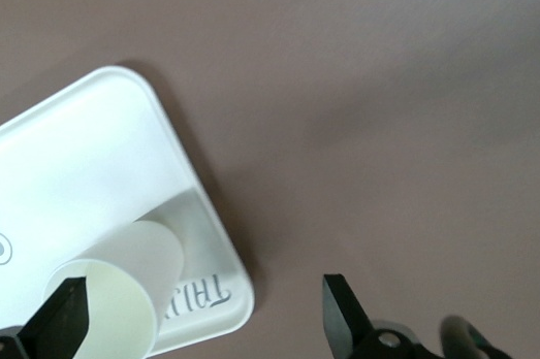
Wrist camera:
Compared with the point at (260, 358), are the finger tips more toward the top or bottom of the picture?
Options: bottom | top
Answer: top
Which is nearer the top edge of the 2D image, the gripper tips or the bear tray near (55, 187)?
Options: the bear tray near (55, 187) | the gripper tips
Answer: the bear tray near (55, 187)
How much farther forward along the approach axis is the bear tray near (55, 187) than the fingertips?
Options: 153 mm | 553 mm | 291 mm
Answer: 153 mm
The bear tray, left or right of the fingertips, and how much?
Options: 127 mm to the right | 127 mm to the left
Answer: 127 mm to the left
